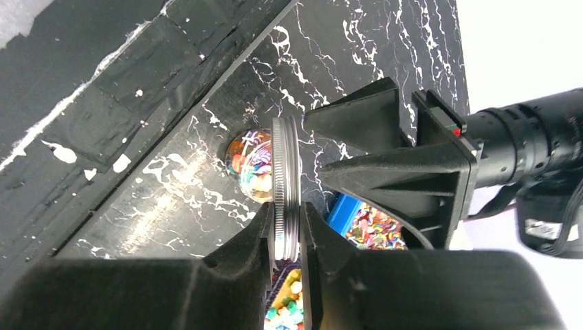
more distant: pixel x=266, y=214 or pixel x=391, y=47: pixel x=391, y=47
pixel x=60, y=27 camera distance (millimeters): 247
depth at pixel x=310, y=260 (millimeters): 75
